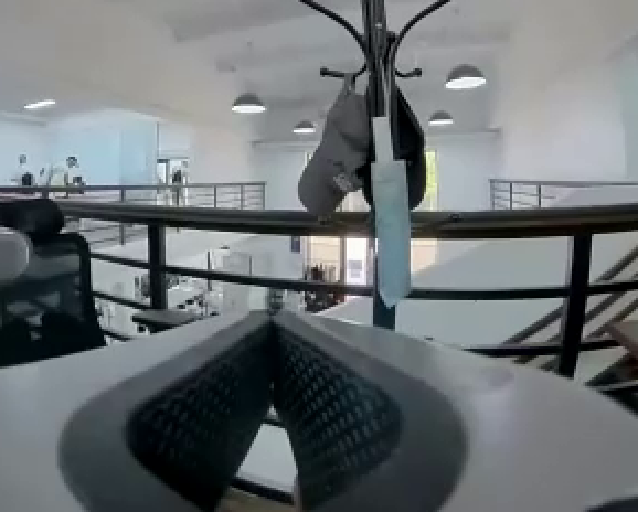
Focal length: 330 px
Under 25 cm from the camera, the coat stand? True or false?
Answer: false
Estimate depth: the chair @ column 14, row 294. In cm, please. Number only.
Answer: 87.1
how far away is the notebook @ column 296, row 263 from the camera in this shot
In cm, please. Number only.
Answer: not in the image
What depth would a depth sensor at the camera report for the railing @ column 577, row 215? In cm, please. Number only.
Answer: 85.6
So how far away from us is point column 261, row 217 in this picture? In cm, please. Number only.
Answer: 108.6
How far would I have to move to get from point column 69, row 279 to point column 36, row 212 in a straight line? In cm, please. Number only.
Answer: 27.5
